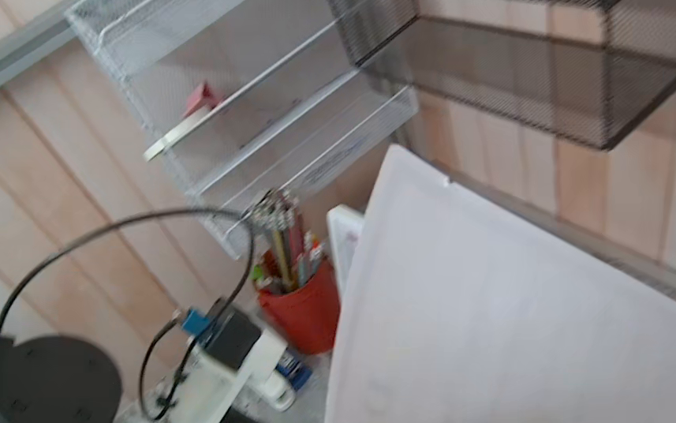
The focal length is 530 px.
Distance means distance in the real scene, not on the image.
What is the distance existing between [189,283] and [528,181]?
0.521 meters

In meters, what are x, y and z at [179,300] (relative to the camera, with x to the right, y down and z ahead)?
(-0.243, 0.129, 0.796)

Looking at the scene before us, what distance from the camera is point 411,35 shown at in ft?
2.108

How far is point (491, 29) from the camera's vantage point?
1.912ft

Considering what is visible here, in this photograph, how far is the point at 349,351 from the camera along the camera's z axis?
127mm

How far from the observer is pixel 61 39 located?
0.588 meters

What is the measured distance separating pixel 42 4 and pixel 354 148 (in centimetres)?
40.5

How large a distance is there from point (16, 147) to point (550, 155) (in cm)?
66.0

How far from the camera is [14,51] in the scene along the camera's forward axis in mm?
571

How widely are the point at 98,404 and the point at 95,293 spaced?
53.6 centimetres

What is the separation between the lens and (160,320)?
790mm

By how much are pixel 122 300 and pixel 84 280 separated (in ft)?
0.198

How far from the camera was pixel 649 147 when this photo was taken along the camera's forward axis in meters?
0.578

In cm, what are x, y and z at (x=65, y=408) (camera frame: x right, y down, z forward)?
(-12.4, 8.4, 23.2)

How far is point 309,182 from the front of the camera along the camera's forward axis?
744mm

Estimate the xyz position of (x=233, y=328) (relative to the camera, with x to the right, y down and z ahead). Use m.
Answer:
(-0.065, 0.069, 0.322)

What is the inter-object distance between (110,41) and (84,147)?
0.534 feet

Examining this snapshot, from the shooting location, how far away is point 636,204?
2.071ft
